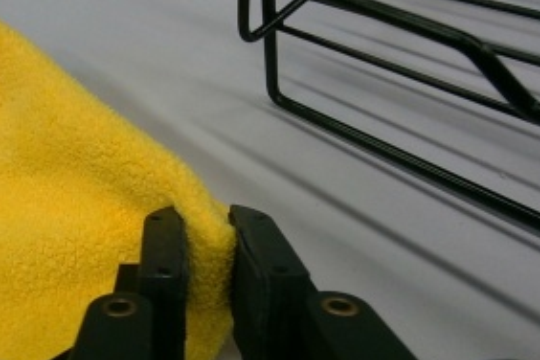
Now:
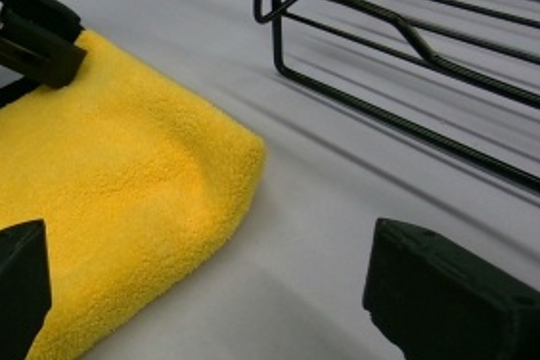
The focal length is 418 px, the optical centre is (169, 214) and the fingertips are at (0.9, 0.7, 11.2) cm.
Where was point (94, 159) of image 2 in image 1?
[18, 237]
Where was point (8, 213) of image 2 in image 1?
out of view
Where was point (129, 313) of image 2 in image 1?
out of view
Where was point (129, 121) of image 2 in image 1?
[66, 179]
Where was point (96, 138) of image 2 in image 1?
[22, 203]
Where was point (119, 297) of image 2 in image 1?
out of view
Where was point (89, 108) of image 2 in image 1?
[6, 155]
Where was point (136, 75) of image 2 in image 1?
[68, 109]
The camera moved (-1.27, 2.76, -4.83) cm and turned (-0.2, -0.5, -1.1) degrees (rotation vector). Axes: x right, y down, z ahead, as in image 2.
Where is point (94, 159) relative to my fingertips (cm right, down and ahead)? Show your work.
Match in image 1: (18, 237)
Lens distortion: small
With the camera's turn undone = (18, 237) rotated by (0.2, 0.5, 1.1) degrees = (22, 233)
Shift in y = 233 - 159 = 74 px
Pixels from centre = 233 - 214 = 19 px
Depth = (focal length * move down - pixels from centre * move ahead) / shift = (418 * 2.76 - 19 * (-4.83)) / 74 = (1153.68 - (-91.77)) / 74 = 1245.45 / 74 = 16.8 cm
Right of the camera = (x - centre x) * depth / focal length = (94 - 169) * 16.8 / 418 = -3.0 cm
Down from the camera = (y - centre y) * depth / focal length = (159 - 214) * 16.8 / 418 = -2.2 cm
From the fingertips = (right, down, depth) - fingertips = (-3.0, -2.2, 16.8) - (0.9, 0.7, 11.2) = (-3.9, -2.9, 5.6) cm
Between the fingers? no
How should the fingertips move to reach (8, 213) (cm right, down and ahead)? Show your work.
Match in image 1: out of view, so can't triangulate
Estimated depth ≈ 17.2 cm
Right of the camera = (x - centre x) * depth / focal length = (8 - 169) * 17.2 / 418 = -6.6 cm
Down from the camera = (y - centre y) * depth / focal length = (213 - 214) * 17.2 / 418 = 0.0 cm
From the fingertips = (right, down, depth) - fingertips = (-6.6, 0.0, 17.2) - (0.9, 0.7, 11.2) = (-7.5, -0.7, 6.0) cm
Between the fingers? no
